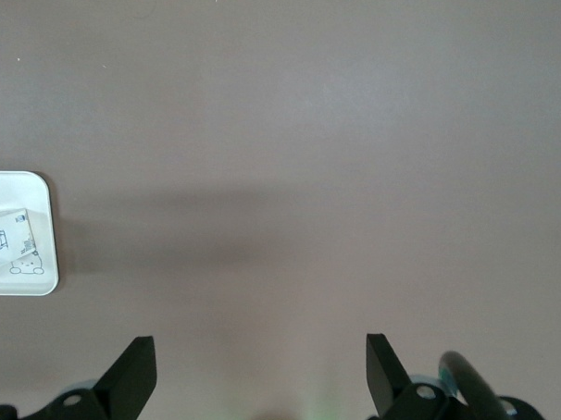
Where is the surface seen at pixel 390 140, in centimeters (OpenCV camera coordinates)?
(17.8, -11.3, 57.8)

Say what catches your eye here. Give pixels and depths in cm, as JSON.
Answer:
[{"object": "tray", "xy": [37, 195], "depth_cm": 60.1}]

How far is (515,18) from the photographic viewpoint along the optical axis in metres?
0.537

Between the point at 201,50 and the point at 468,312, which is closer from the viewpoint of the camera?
the point at 201,50

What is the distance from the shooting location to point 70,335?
66.0cm

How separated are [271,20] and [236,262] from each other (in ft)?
1.293

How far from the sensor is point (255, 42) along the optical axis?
553 millimetres

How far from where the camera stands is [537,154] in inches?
22.70

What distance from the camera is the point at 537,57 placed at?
21.56 inches

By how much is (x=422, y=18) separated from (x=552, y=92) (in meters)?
0.239

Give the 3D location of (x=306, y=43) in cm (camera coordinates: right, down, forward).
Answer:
(4.1, -25.7, 55.2)

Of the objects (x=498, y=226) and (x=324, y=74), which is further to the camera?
(x=498, y=226)

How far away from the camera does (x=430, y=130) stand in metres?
0.573

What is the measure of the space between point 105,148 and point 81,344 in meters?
0.368

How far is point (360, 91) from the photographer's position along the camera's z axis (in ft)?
1.849

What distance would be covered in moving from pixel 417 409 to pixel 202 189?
0.538m

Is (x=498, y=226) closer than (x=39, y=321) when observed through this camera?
Yes

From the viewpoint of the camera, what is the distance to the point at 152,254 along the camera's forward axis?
625 millimetres
